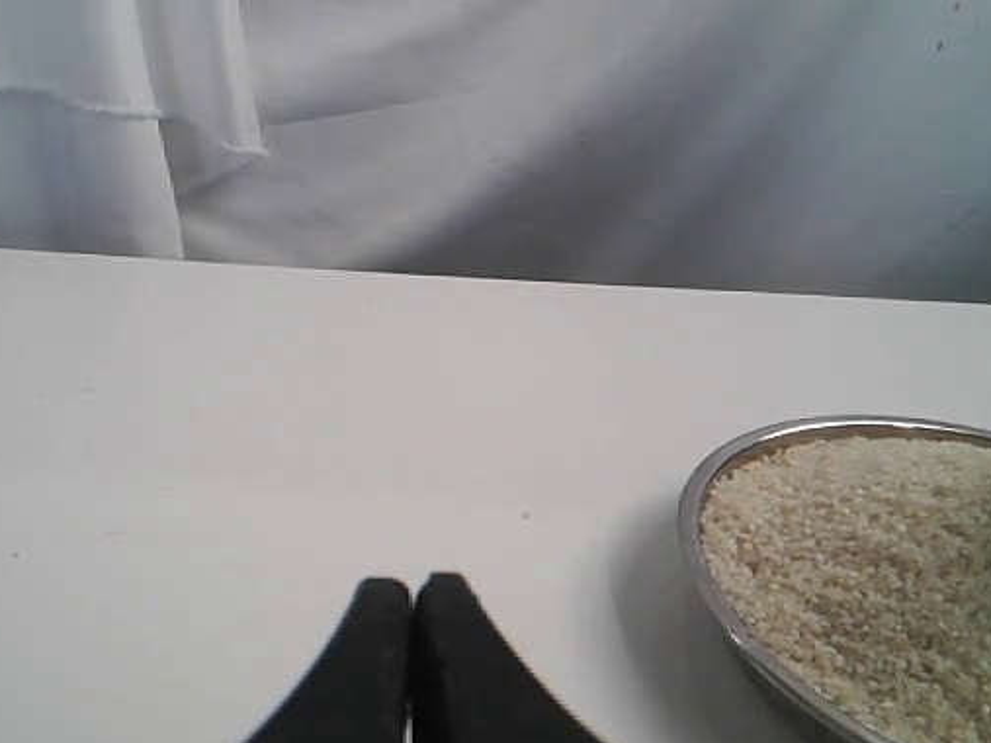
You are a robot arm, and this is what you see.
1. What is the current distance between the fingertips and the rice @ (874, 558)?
308 millimetres.
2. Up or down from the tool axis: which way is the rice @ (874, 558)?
Down.
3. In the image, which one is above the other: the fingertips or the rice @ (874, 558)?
The rice @ (874, 558).
